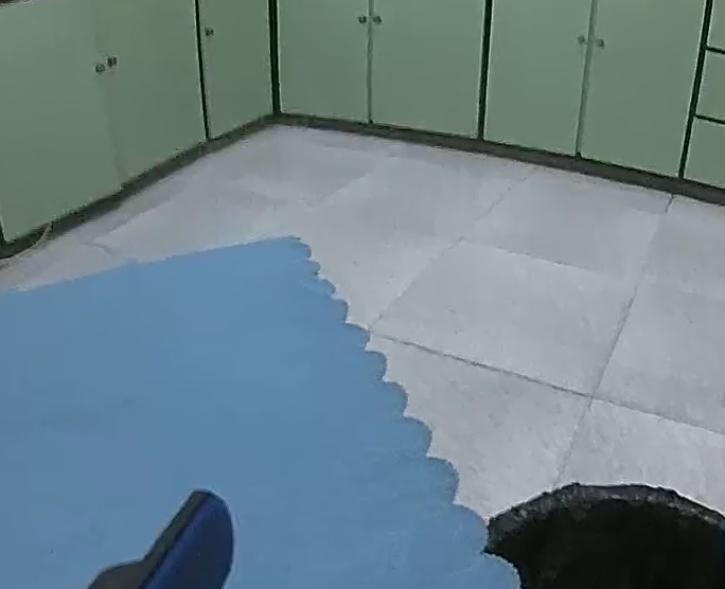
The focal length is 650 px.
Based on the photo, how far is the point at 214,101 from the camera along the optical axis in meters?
2.437

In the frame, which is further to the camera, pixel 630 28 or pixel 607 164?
pixel 607 164

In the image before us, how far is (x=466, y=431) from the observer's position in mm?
1116

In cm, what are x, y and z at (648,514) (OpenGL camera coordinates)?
(27.7, -21.9, -57.5)

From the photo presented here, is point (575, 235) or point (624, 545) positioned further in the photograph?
point (575, 235)

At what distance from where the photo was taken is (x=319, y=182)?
2167mm

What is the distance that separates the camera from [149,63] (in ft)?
6.839

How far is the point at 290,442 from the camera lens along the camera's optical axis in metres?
0.388

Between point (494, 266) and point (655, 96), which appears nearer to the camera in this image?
point (494, 266)

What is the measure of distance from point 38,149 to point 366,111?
1.294 m

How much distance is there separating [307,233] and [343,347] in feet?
4.579

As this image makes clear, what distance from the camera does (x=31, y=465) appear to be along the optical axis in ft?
1.251

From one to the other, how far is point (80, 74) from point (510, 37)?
1433 mm

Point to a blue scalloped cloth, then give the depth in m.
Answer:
(107,479), 0.371 m

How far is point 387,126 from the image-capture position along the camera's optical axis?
99.94 inches

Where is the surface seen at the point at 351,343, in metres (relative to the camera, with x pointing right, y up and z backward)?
(-0.008, -0.035, -0.465)

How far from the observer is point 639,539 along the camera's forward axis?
0.585m

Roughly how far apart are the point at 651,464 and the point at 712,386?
11.42 inches
